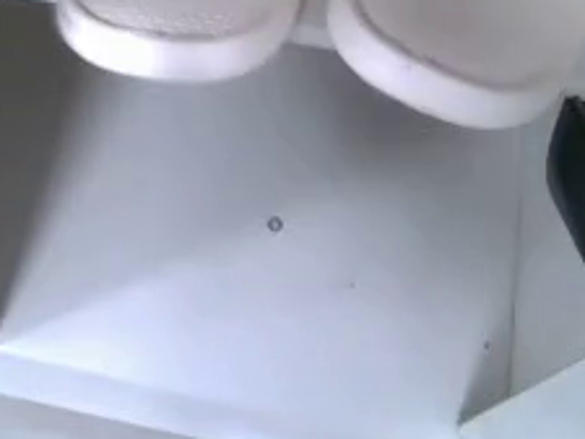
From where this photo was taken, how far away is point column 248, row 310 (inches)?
17.1in.
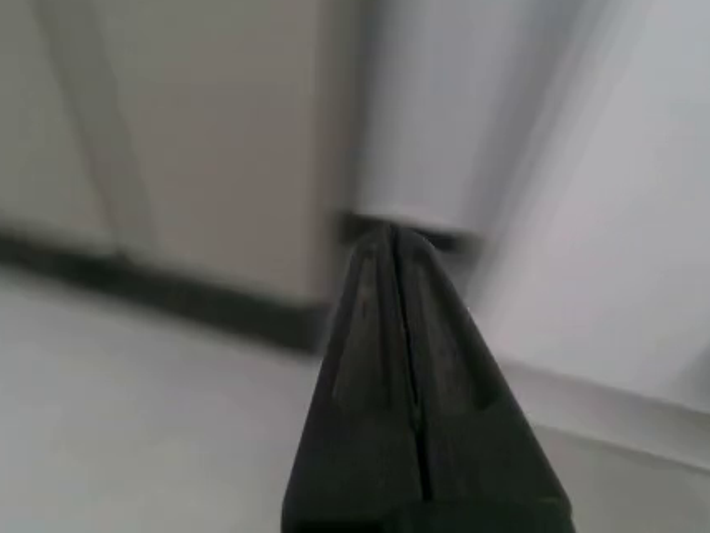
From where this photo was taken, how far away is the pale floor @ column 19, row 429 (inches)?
25.8in.
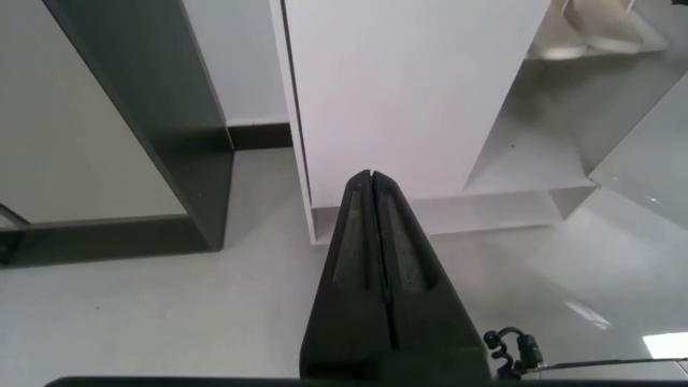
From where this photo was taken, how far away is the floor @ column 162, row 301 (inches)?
22.4in.
